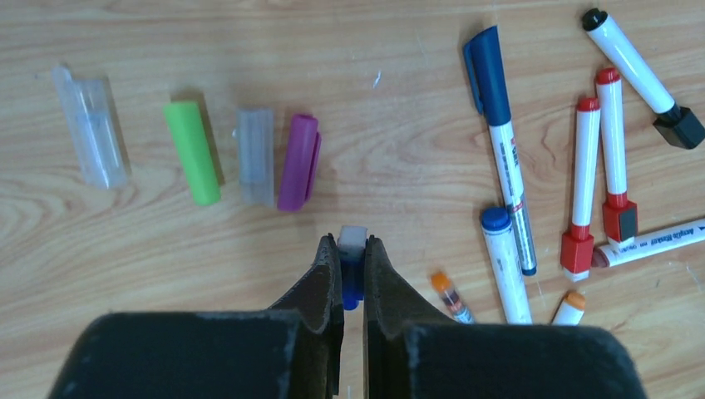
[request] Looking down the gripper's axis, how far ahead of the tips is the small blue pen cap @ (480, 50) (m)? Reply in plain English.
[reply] Roughly 0.062 metres.
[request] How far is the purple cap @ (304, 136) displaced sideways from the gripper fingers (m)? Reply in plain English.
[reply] 0.021 metres left.
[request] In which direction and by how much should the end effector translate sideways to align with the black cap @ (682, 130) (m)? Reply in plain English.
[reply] Close to 0.172 metres right.
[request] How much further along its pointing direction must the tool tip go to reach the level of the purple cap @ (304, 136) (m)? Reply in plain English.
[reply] 0.034 metres or so.
